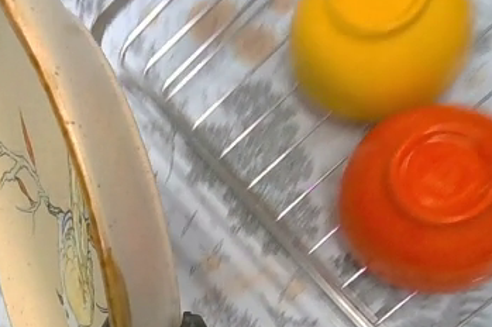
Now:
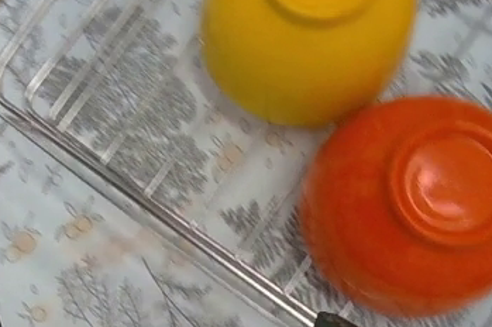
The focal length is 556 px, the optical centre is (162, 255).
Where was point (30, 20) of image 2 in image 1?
[177, 94]
